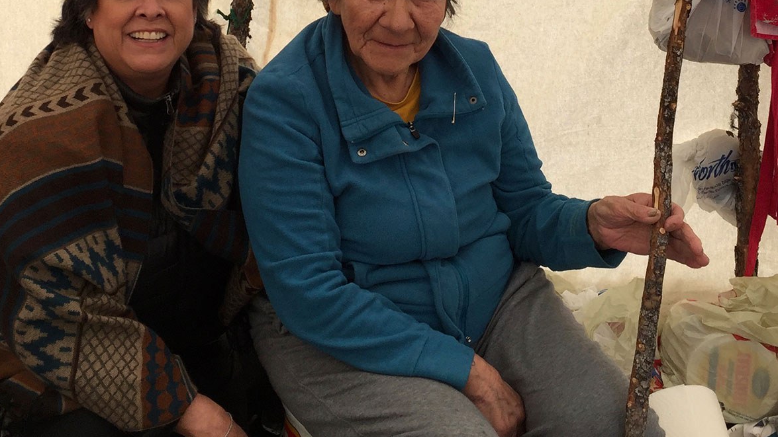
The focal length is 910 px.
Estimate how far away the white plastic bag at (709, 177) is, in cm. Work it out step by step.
Edge pixels: (724, 129), (725, 221)
Physical size: about 25.8 cm
Size in pixels = sqrt((725 - 724)^2 + (221 - 129)^2) = 92 px
Distance from the camera = focal length * physical size / size in pixels = 910 * 25.8 / 92 = 255.2 cm
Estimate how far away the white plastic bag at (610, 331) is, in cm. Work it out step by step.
Edge pixels: (628, 282), (628, 378)
Physical size: about 28.0 cm
Size in pixels = 378 - 282 = 96 px
Distance from the camera = focal length * physical size / size in pixels = 910 * 28.0 / 96 = 265.4 cm
